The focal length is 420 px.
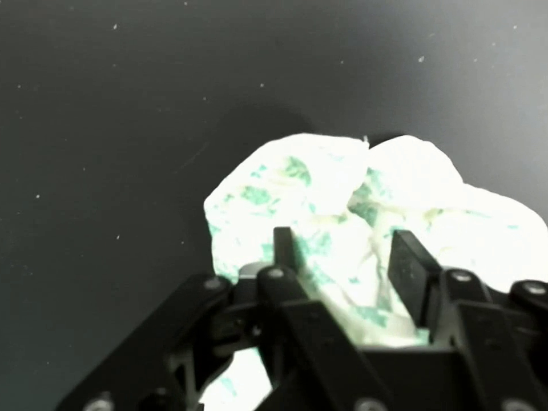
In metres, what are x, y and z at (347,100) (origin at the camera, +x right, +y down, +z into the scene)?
(0.033, -0.047, 0.188)

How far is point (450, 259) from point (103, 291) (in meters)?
0.18

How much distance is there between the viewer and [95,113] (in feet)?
0.65

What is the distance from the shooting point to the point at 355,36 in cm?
18.0

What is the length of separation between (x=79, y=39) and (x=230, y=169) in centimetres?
8.9

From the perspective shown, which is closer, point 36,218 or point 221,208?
point 221,208

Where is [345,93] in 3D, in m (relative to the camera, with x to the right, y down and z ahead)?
(0.032, -0.050, 0.187)

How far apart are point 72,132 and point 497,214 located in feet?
0.65

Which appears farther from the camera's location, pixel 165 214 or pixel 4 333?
pixel 4 333

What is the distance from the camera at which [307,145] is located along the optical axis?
178 mm

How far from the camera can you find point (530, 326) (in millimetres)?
115

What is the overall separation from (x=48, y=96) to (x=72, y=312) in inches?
4.67

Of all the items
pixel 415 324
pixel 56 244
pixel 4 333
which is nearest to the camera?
pixel 415 324

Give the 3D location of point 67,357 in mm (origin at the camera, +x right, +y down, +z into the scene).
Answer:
(-122, 90, 246)

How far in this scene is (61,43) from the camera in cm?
19.0

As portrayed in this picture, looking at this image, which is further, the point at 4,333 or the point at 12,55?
the point at 4,333

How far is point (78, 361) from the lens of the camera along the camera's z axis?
0.25 metres

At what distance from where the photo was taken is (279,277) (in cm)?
12.3

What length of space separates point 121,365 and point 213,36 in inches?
5.72

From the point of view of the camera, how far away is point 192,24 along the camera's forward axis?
183 millimetres

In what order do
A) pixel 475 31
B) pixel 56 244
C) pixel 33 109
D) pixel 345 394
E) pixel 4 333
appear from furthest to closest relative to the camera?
1. pixel 4 333
2. pixel 56 244
3. pixel 33 109
4. pixel 475 31
5. pixel 345 394

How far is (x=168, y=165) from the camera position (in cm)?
20.4

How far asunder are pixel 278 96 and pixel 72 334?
179 millimetres
